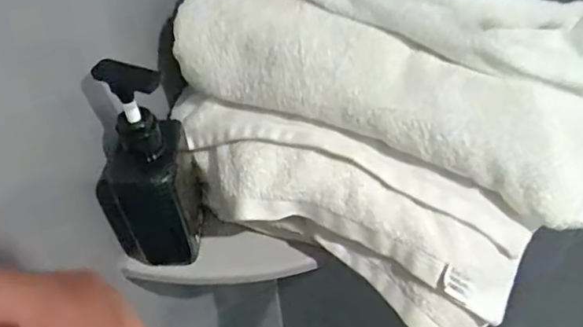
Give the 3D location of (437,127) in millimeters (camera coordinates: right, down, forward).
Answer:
(102, -25, 382)

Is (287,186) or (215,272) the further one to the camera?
(215,272)

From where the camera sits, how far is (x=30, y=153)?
1.179ft

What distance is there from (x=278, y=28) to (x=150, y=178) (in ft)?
0.481

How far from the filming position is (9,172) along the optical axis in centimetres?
35.0

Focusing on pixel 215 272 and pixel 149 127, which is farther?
pixel 215 272

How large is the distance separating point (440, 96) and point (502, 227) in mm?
112

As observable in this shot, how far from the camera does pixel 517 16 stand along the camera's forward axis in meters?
0.444

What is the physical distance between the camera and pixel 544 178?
38.3 centimetres

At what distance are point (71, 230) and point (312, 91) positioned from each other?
0.654ft

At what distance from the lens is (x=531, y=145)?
14.86 inches

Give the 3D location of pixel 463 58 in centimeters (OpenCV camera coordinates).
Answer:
(12.6, -7.7, 40.5)

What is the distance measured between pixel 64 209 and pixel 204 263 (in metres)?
0.129

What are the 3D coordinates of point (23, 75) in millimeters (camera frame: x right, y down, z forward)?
(-184, -60, 363)

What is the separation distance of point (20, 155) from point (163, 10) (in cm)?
16.6

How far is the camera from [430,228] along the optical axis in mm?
391

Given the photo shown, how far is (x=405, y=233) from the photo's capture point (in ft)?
1.275

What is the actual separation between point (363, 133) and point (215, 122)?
11.9 cm

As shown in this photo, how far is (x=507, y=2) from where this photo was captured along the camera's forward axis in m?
0.444

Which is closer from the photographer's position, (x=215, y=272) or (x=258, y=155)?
(x=258, y=155)

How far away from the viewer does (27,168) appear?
356 millimetres
